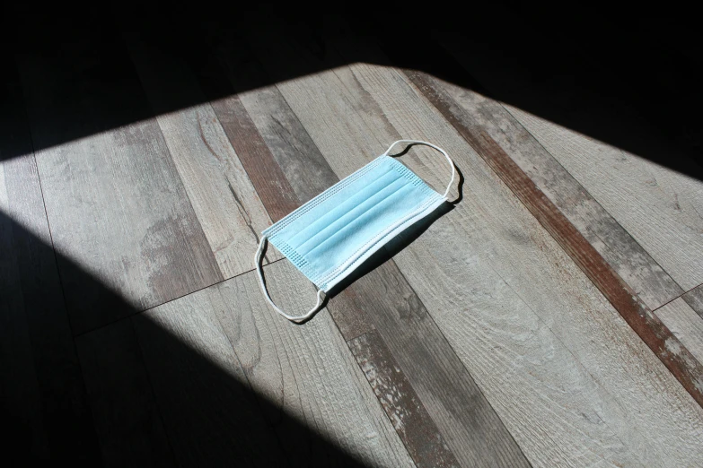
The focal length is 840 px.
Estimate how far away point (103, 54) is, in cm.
91.8
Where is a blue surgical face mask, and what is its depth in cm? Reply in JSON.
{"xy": [351, 222], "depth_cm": 77.5}
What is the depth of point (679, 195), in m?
0.815
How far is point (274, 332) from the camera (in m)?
0.706
